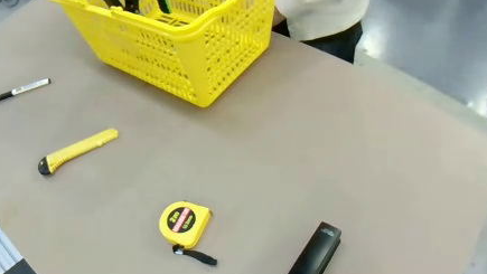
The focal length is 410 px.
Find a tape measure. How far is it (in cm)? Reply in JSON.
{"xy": [184, 219], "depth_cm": 53.0}
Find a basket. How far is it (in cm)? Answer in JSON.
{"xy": [194, 49], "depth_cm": 51.0}
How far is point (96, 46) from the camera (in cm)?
69.9
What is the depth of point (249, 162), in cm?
58.1
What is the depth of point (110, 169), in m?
0.625
